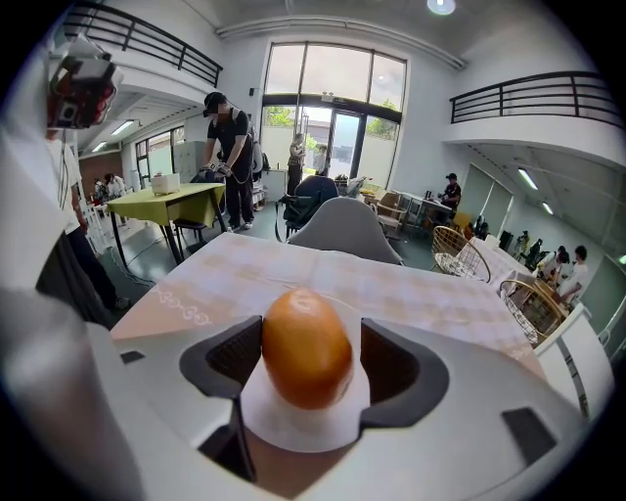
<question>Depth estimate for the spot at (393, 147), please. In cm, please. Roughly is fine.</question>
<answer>314 centimeters.</answer>
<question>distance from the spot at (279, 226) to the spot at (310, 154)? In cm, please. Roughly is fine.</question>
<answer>241 centimeters.</answer>
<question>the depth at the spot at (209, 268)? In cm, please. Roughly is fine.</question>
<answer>21 centimeters.</answer>
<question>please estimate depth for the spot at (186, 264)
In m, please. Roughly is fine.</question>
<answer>0.21 meters.</answer>
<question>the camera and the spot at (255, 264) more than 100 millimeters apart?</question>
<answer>Yes.</answer>
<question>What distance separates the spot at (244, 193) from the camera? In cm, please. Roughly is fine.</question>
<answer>181 centimeters.</answer>
